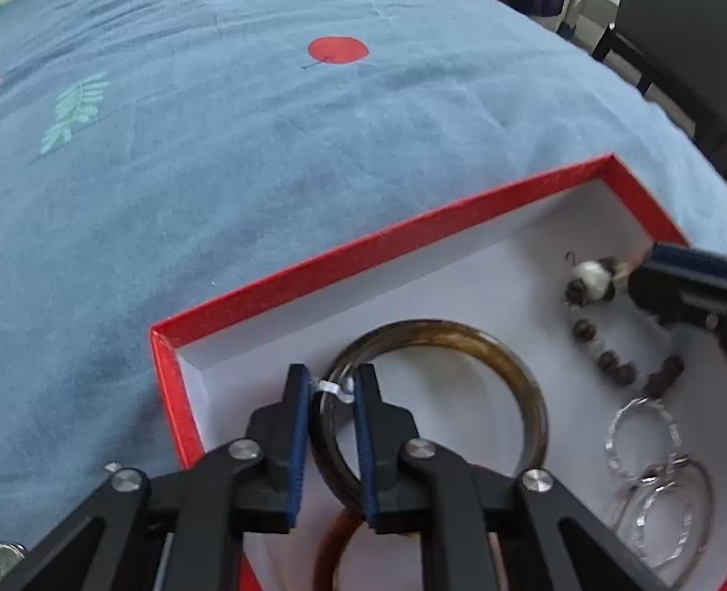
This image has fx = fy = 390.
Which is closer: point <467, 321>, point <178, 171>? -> Point <467, 321>.
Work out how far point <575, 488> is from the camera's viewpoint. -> 114mm or so.
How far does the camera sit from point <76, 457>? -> I'd estimate 99mm.
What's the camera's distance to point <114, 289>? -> It's 132mm away.
